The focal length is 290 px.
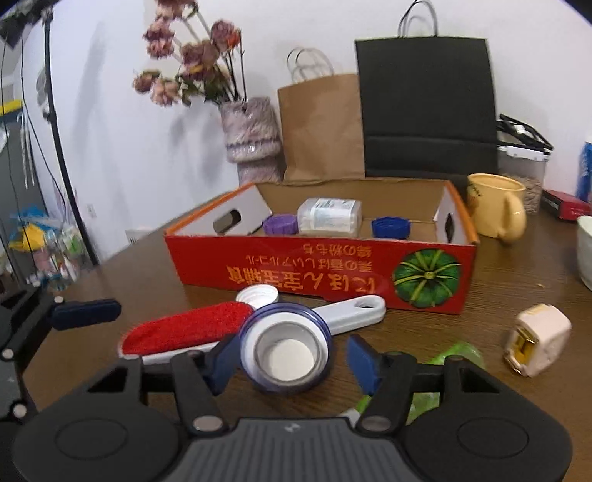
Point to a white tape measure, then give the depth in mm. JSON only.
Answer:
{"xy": [535, 341], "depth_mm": 135}

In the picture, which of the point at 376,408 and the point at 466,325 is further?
the point at 466,325

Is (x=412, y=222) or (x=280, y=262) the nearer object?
(x=280, y=262)

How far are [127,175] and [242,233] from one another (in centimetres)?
95.6

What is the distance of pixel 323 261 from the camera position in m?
0.251

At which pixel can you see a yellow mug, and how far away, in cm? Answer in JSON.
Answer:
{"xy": [497, 210], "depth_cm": 32.7}

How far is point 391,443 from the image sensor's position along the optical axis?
0.045m

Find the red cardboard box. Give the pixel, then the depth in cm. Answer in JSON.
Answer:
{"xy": [320, 271], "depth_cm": 25.8}

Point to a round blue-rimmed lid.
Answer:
(289, 348)

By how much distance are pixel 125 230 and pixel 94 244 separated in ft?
1.823

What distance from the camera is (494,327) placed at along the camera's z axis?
0.199m

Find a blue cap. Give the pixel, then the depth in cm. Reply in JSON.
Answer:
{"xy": [391, 227], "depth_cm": 36.4}

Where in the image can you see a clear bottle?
(327, 217)

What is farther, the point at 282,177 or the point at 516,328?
the point at 282,177

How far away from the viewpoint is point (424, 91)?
42.0 cm

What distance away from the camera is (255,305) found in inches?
10.05

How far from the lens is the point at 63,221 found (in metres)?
1.638

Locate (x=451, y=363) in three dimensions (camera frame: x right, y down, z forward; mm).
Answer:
(52, 39, 78)

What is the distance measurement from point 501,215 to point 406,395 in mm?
377

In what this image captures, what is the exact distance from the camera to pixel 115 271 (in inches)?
16.81

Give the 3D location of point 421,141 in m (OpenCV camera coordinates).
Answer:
(0.224, -0.184, 0.460)

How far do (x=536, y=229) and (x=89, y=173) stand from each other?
1.795 m

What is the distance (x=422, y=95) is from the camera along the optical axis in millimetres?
423
